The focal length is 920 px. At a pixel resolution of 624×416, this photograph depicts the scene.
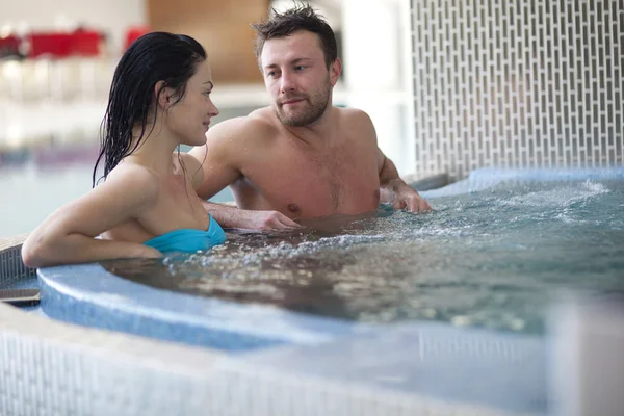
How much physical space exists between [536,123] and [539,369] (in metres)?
3.28

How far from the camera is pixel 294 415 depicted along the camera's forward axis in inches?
52.4

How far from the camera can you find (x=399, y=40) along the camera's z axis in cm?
1106

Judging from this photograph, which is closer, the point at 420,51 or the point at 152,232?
the point at 152,232

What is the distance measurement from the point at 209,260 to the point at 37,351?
66 centimetres

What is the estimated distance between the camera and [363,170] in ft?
11.0

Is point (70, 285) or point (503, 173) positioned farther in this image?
point (503, 173)

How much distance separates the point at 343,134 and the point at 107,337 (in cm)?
183

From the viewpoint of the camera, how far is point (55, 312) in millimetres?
2143

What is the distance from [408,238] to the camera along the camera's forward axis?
2.62 metres

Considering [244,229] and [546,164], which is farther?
[546,164]

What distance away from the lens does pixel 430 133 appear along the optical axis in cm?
461

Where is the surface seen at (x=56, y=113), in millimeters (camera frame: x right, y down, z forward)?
(-3245, -1196, 11734)

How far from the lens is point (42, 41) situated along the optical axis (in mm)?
12695

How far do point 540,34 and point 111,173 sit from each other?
2.80 m

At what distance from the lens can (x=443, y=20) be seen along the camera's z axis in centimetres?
455

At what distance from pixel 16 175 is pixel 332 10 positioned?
8735 mm

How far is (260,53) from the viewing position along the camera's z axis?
314cm

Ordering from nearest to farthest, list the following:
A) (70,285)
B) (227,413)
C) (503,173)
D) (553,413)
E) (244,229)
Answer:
1. (553,413)
2. (227,413)
3. (70,285)
4. (244,229)
5. (503,173)

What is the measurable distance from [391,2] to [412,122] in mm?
6503

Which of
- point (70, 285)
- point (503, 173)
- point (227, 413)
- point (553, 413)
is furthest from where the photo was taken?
point (503, 173)

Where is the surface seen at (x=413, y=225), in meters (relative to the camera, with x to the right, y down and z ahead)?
(0.32, 0.05, 2.91)

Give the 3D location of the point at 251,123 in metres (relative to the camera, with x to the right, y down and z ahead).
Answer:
(-0.21, -0.29, 3.16)
